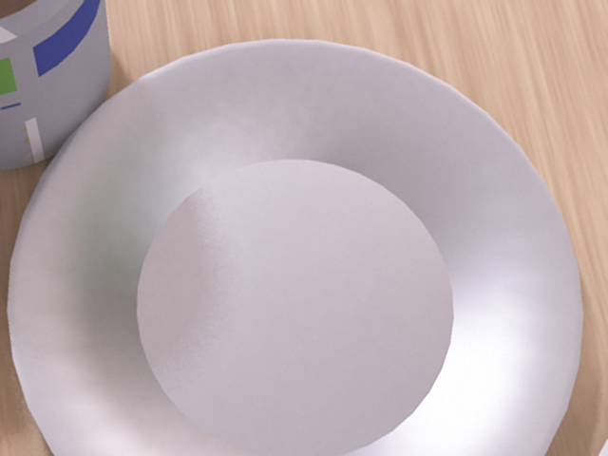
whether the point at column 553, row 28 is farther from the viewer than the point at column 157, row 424 yes
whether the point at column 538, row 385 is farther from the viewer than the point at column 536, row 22 no
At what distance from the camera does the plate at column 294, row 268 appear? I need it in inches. 17.8in
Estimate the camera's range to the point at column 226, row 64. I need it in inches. 18.4in
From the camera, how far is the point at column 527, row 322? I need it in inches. 17.4in
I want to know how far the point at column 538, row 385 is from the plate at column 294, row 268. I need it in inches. 3.5in
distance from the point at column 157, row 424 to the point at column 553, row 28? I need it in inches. 8.2in
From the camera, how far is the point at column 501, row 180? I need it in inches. 18.1in
